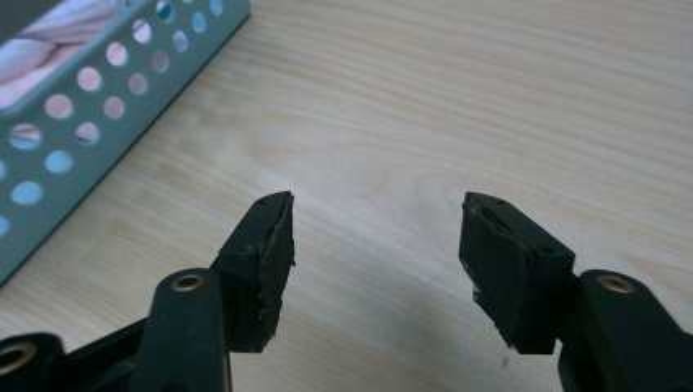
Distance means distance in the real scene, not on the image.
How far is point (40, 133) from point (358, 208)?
0.389ft

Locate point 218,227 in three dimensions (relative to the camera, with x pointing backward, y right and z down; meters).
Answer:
(-0.144, -0.052, 0.013)

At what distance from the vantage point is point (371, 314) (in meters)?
0.13

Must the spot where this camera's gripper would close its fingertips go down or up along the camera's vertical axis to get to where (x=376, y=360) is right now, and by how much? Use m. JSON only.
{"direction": "down", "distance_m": 0.049}

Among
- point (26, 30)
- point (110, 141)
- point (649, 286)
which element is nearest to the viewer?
point (649, 286)

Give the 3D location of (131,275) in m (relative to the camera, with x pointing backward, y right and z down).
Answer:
(-0.136, -0.082, 0.031)

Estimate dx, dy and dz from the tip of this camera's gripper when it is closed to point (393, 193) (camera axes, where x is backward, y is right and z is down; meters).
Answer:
(-0.037, 0.011, -0.007)

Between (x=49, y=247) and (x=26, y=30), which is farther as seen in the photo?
(x=26, y=30)

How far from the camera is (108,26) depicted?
0.14 meters

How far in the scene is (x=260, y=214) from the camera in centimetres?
8.5

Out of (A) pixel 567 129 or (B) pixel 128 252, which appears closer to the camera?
(B) pixel 128 252

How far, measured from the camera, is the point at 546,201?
0.472 feet

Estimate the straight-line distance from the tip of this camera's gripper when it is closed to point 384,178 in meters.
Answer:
0.04

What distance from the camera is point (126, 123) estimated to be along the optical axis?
156 mm

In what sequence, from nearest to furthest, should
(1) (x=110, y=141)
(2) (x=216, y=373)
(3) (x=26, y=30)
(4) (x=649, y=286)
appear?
(2) (x=216, y=373)
(4) (x=649, y=286)
(1) (x=110, y=141)
(3) (x=26, y=30)

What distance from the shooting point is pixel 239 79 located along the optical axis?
0.607 feet

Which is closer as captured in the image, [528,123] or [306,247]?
[306,247]

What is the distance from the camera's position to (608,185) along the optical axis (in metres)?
0.15

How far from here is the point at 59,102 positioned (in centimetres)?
12.6

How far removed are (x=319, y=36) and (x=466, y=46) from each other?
0.264 feet

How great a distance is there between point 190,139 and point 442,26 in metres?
0.15

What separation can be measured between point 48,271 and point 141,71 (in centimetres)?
9.0

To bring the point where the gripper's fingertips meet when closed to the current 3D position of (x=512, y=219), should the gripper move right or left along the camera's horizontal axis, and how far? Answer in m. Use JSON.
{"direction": "right", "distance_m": 0.029}

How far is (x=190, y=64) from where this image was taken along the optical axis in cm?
17.8

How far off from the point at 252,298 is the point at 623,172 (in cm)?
16.0

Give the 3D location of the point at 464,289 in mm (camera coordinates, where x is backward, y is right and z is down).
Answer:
(-129, 43, 34)

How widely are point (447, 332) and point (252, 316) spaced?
0.08 metres
